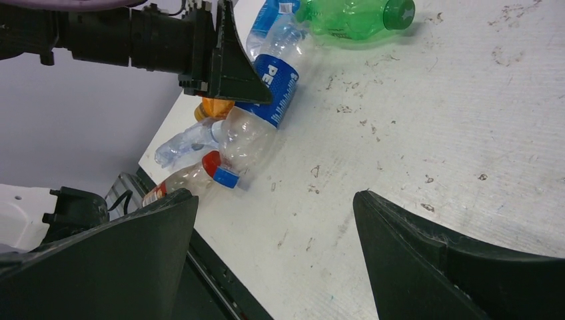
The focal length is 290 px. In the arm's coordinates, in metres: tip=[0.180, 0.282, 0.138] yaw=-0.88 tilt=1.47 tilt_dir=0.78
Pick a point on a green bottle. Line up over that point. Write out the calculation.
Green bottle: pixel (350, 19)
Spot straight below the gripper: (379, 251)
Gap right in the picture: about 0.028 m (measured in the arm's xy plane; from this camera angle, the point appears left of the landing spot)
Gap up in the picture: about 0.252 m
Picture right, in the arm's axes = (cos(yaw), sin(yaw)) = (cos(-0.88), sin(-0.88)) = (0.637, -0.771)
Picture up, in the arm's axes = (-sin(yaw), cos(yaw)) = (0.771, 0.637)
Move = gap right * picture right + gap up * picture up = 0.028 * (0.637, -0.771) + 0.252 * (0.771, 0.637) = (0.212, 0.139) m
Goal = tip + move = (0.180, 0.282) + (0.212, 0.139) = (0.392, 0.421) m
Distance to move = sqrt(0.212^2 + 0.139^2) = 0.254 m
Lined up before moving (within 0.02 m)? 0.254 >= 0.02, so no
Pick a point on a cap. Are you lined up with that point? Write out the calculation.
Cap: pixel (393, 17)
Spot straight below the gripper: (379, 251)
Gap right in the picture: about 0.071 m
Gap up in the picture: about 0.221 m
Picture right, in the arm's axes = (cos(yaw), sin(yaw)) = (cos(-0.88), sin(-0.88)) = (0.637, -0.771)
Picture up, in the arm's axes = (-sin(yaw), cos(yaw)) = (0.771, 0.637)
Move = gap right * picture right + gap up * picture up = 0.071 * (0.637, -0.771) + 0.221 * (0.771, 0.637) = (0.216, 0.086) m
Goal = tip + move = (0.180, 0.282) + (0.216, 0.086) = (0.396, 0.368) m
Distance to move = sqrt(0.216^2 + 0.086^2) = 0.232 m
Lined up (within 0.02 m)? 0.232 >= 0.02, so no
